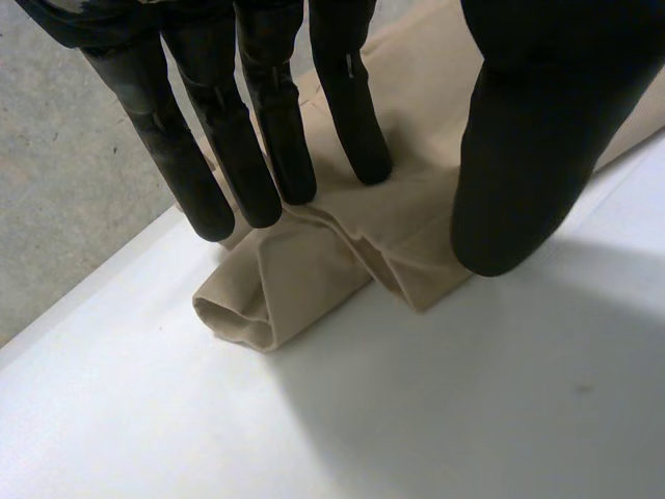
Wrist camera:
- At what distance from the camera does the spot at pixel x=206, y=420 appear?
(a) 28.0 cm
(b) 17.2 cm
- a
- Based on this photo, what's the distance between the spot at pixel x=1, y=309 and the spot at pixel x=180, y=436?
(a) 40.0 cm
(b) 24.2 cm
- a
- What distance is the spot at pixel x=142, y=277 from the camera at?
(a) 24.0 cm
(b) 46.1 cm
(c) 12.5 cm
- b
- Distance of the spot at pixel x=25, y=232 from the lens?
(a) 88.9 cm
(b) 155.5 cm
(c) 50.8 cm
- c
- Please estimate how far the spot at pixel x=25, y=232 lies from the spot at pixel x=168, y=267.
(a) 14.1 cm
(b) 21.8 cm
(c) 33.6 cm
(d) 9.2 cm
- b
- How far does the camera sit from the spot at pixel x=121, y=150?
(a) 25.2 cm
(b) 36.5 cm
(c) 17.4 cm
(d) 53.0 cm
- d
- I need the depth offset of the spot at pixel x=1, y=309 relative to the spot at pixel x=168, y=267, please.
(a) 3.6 cm
(b) 12.7 cm
(c) 6.8 cm
(d) 1.9 cm
- c
